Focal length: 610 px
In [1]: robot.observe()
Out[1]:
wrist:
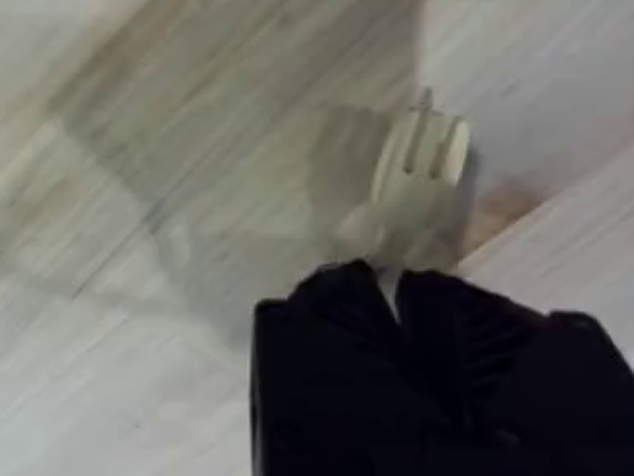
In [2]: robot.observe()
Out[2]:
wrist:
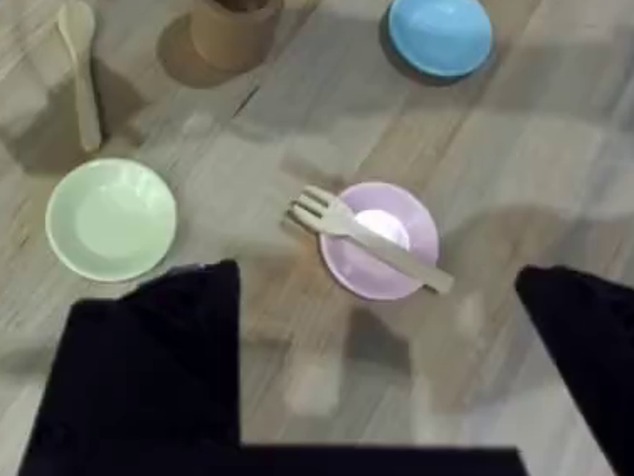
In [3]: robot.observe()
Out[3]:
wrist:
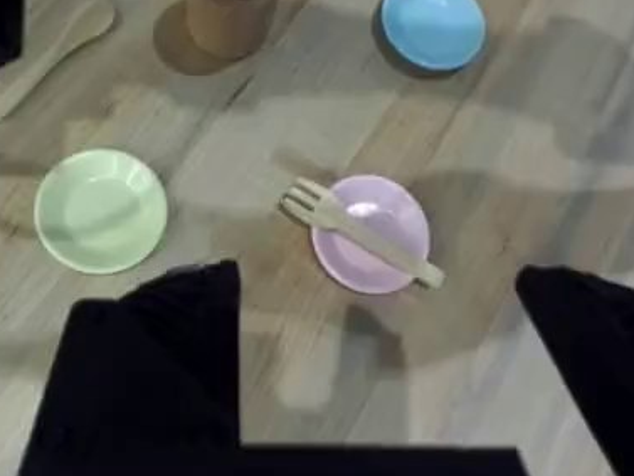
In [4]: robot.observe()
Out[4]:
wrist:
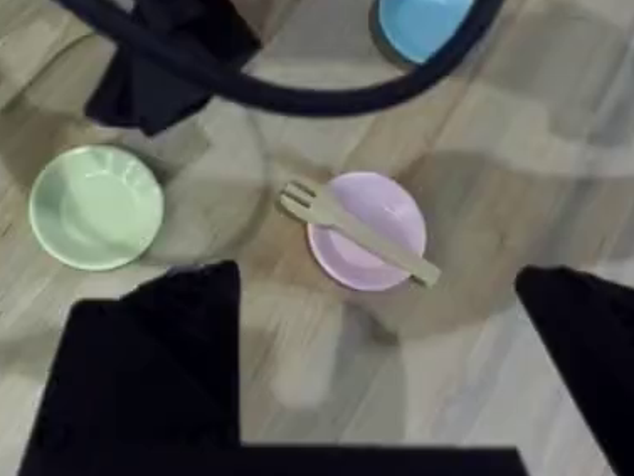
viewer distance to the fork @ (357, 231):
393 millimeters
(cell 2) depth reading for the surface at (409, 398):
393 millimeters
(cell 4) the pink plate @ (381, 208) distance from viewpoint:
413 millimeters
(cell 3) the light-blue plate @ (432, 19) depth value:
466 millimeters
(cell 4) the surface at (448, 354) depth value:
408 millimeters
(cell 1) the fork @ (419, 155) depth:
201 millimeters
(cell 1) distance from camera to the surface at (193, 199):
224 millimeters
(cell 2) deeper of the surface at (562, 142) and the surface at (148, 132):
the surface at (562, 142)
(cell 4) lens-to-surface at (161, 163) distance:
387 millimeters
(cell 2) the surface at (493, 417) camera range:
403 millimeters
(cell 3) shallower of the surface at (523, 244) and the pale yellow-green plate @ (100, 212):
the pale yellow-green plate @ (100, 212)
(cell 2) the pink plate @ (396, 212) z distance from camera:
417 millimeters
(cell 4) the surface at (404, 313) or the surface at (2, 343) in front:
the surface at (2, 343)
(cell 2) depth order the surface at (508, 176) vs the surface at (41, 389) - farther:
the surface at (508, 176)
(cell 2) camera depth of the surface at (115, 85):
400 millimeters
